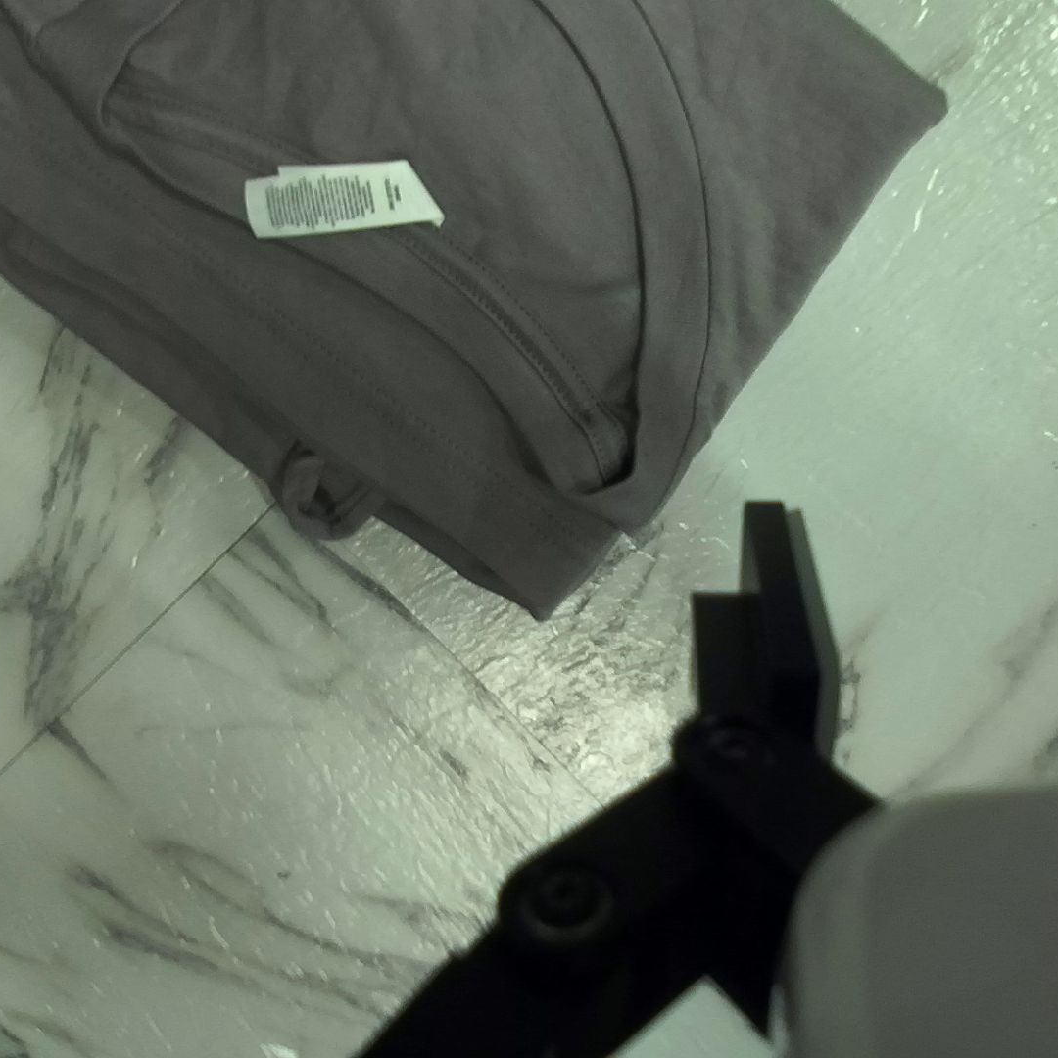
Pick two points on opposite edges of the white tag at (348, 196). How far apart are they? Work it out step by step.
Actual size ≈ 5.4 cm
Endpoints: (244, 205), (427, 190)
Size in pixels = sqrt((427 - 244)^2 + (205 - 190)^2) = 184 px
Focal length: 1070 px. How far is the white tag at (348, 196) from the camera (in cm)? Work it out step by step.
Depth = focal length * actual size / size in pixels = 1070 * 5.4 / 184 = 31.4 cm
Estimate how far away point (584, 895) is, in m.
0.095
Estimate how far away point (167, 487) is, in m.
0.366
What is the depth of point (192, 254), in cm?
32.3
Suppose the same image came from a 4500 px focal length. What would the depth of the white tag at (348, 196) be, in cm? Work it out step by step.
Depth = focal length * actual size / size in pixels = 4500 * 5.4 / 184 = 132.1 cm
